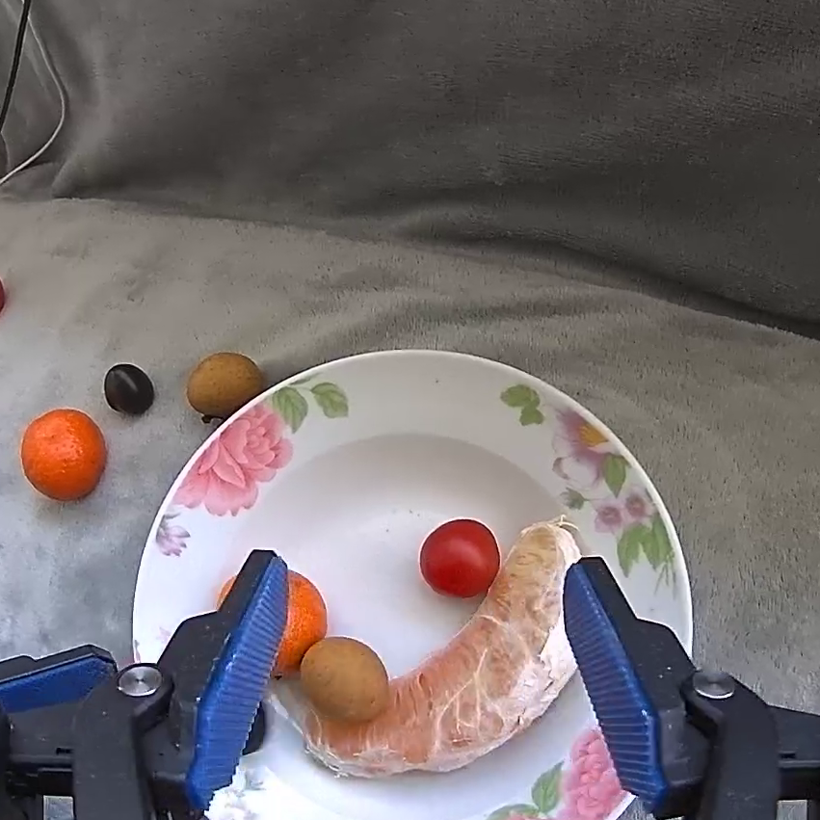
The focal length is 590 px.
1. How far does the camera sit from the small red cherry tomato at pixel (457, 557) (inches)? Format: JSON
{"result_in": 7.0}
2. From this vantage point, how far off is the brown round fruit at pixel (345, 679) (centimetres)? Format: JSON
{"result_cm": 16.0}
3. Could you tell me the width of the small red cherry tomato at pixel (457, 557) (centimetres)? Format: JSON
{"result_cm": 2.5}
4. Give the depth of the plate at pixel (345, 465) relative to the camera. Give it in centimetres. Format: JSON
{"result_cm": 20.7}
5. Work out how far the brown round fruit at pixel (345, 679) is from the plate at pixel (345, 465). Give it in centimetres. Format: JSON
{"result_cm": 7.6}
